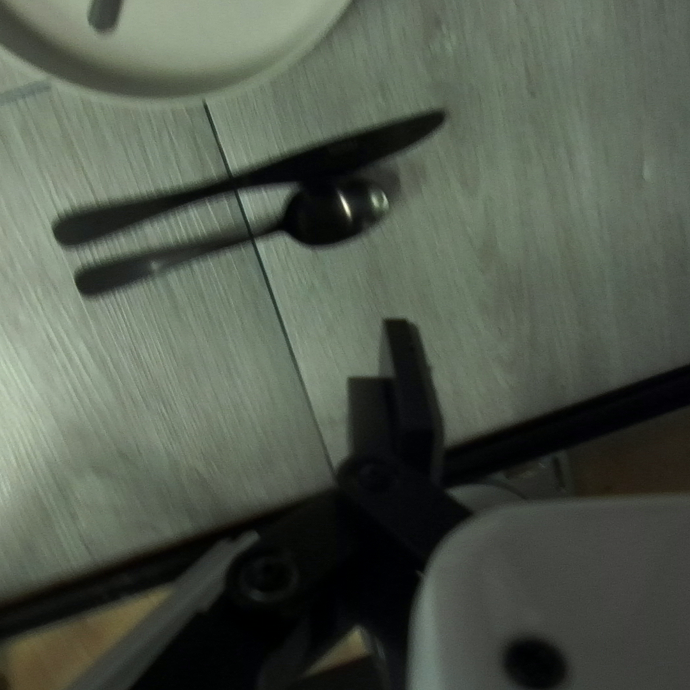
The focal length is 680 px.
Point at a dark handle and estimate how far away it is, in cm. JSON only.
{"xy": [92, 223], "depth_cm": 40.3}
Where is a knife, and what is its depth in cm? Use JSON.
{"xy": [352, 152], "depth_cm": 40.5}
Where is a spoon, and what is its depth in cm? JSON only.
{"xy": [331, 211], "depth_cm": 40.1}
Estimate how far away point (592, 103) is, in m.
0.418
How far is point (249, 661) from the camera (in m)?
0.089
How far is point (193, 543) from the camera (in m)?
0.488
